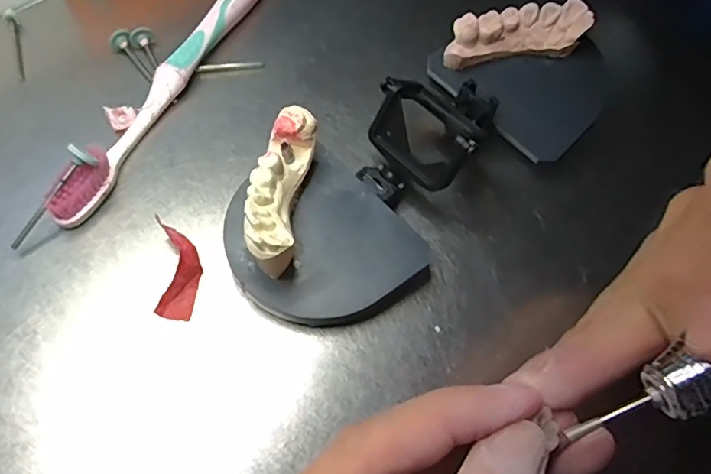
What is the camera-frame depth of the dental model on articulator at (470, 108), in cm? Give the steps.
Edges: (241, 290), (594, 16)
Real span across the view ≈ 17.2 cm
Span in the image = √((594 − 241)² + (290 − 16)²) = 447 px
Focal length ≈ 530 px
Distance = focal length × real span / span in the image = 530 × 17.2 / 447 = 20.4 cm
